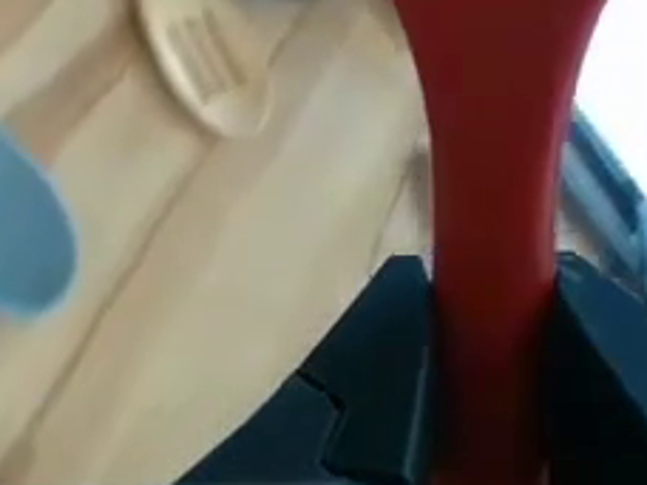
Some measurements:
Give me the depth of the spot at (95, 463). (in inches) Approximately 15.4 inches.
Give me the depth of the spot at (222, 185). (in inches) Approximately 17.9 inches.
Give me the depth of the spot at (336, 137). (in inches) Approximately 20.4 inches.
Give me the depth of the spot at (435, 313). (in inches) Approximately 3.7 inches.
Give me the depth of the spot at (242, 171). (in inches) Approximately 18.3 inches.
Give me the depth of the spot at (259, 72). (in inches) Approximately 18.7 inches.
